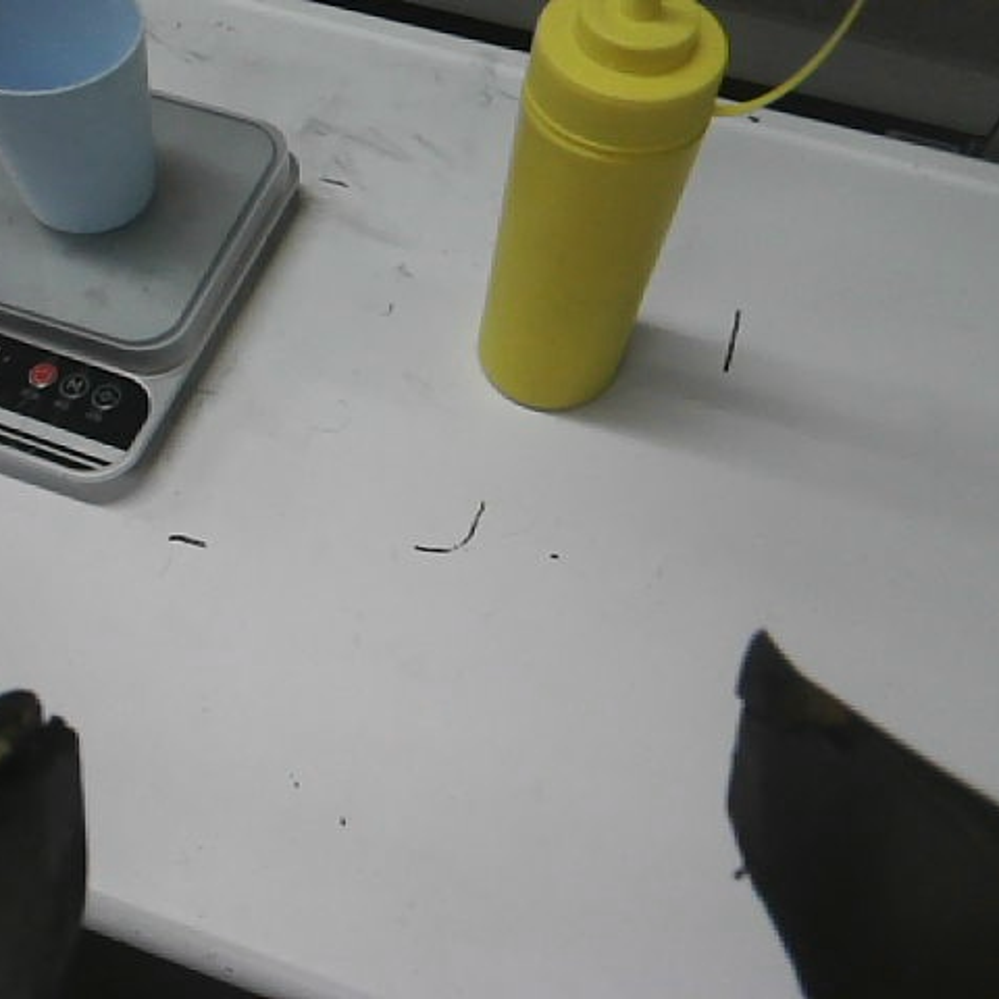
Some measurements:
<question>Relative to the cup, which way, right or left in the camera view, is the gripper's sideways misalignment?
(A) right (B) left</question>
<answer>(A)</answer>
<question>Printed on a clear overhead transparency and flipped over, which side of the cup would the bottle at pixel (623, 78) show up on, right or left?
(A) right (B) left</question>
<answer>(B)</answer>
